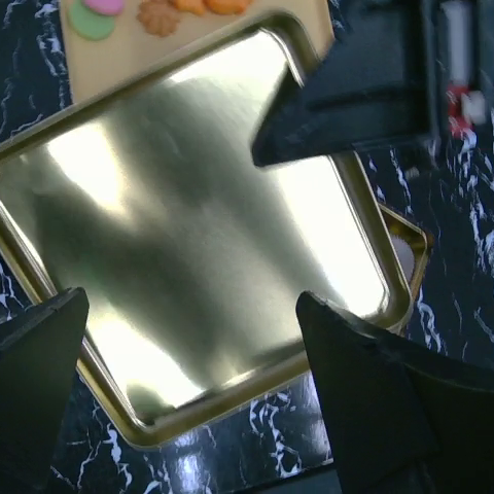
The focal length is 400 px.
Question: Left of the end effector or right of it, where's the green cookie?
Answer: Left

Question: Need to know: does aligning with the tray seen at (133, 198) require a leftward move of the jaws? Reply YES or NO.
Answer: YES

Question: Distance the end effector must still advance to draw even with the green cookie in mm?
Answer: ~353 millimetres

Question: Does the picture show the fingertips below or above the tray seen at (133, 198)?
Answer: Below

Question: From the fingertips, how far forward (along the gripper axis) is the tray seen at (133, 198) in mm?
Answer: ~73 millimetres

